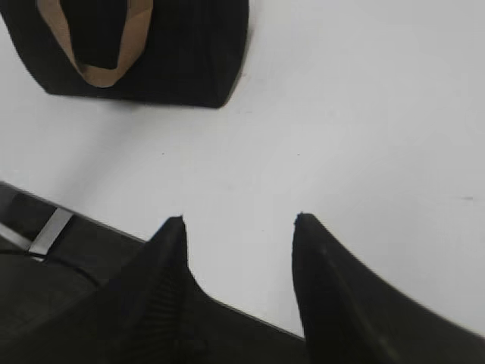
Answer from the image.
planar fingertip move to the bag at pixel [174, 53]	left by 0.06 m; up by 0.02 m
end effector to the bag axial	0.30 m
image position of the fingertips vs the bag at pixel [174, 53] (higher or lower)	lower
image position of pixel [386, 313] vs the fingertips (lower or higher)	lower
